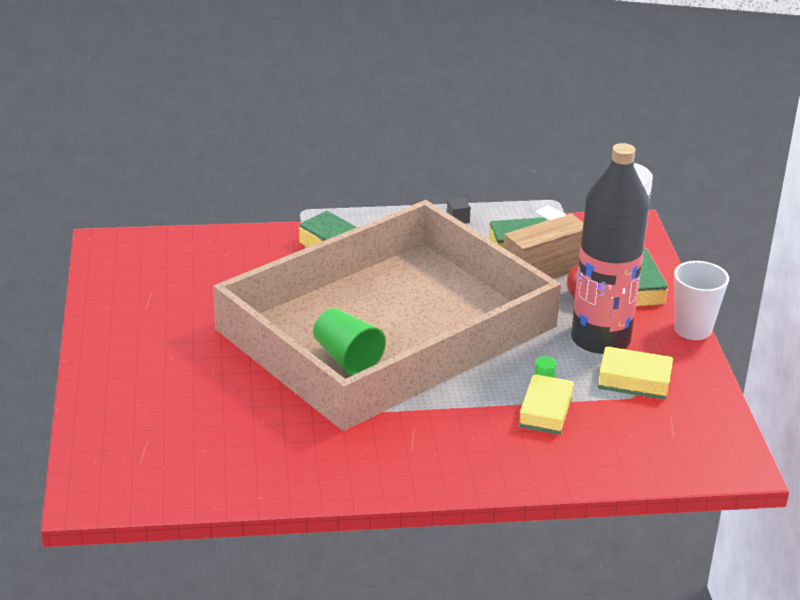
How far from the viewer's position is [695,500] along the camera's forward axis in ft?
6.70

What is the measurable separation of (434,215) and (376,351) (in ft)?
1.04

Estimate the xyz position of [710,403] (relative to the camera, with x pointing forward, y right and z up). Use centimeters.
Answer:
(220.0, 42.9, -14.3)

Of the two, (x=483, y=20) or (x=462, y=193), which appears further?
(x=483, y=20)

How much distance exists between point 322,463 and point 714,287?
0.66m

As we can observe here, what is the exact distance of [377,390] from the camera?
6.998 feet

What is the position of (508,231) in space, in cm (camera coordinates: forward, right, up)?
(249.5, 17.0, 10.7)

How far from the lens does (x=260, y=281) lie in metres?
2.31

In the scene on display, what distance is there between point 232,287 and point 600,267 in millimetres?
524

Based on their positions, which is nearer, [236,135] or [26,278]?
[26,278]

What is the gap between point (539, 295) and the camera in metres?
2.28

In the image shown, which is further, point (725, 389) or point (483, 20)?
point (483, 20)

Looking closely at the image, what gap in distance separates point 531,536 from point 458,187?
1.43 m

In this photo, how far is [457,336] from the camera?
2.19m

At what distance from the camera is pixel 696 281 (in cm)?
233.9

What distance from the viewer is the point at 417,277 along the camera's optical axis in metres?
2.44

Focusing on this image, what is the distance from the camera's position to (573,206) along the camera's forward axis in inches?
172.14
